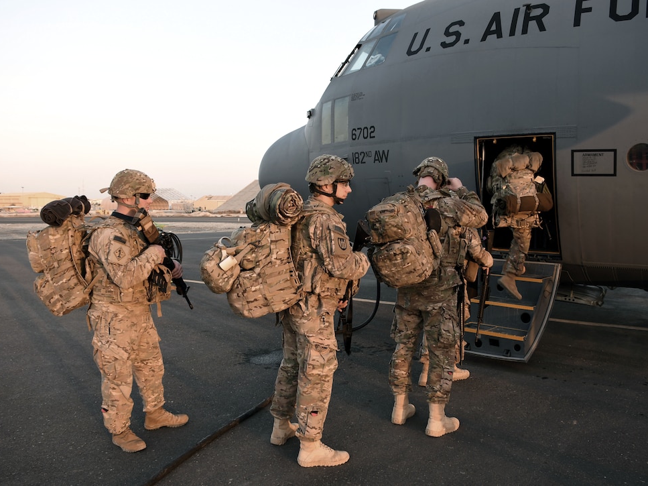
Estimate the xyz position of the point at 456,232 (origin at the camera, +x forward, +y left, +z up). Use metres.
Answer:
(4.68, -1.25, 0.10)

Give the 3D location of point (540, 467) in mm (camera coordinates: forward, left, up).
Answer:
(3759, -1657, -1718)

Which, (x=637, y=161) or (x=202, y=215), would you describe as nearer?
(x=637, y=161)

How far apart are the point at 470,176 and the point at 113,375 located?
4875 mm

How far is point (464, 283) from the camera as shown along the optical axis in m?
4.86

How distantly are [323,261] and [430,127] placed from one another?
3825 mm

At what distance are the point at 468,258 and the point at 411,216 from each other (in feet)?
3.08

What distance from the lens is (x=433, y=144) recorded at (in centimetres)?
679

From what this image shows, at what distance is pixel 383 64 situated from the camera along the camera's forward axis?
24.9 feet

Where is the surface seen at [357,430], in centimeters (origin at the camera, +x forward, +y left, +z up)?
(444, -30, -167)

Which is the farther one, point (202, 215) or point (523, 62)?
point (202, 215)

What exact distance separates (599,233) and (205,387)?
5025mm

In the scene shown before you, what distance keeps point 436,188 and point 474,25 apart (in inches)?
120

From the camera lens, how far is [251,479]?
3.68m

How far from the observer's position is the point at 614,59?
5579mm

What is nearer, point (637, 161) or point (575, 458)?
point (575, 458)

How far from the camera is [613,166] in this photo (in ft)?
18.7

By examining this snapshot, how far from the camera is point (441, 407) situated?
433cm

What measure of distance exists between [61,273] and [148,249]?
809 mm

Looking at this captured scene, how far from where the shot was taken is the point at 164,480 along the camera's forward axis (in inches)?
145

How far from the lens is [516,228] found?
20.7ft

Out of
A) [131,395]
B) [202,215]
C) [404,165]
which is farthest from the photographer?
[202,215]

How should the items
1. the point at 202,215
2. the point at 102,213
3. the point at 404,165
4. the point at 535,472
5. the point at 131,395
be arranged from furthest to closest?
the point at 202,215, the point at 102,213, the point at 404,165, the point at 131,395, the point at 535,472
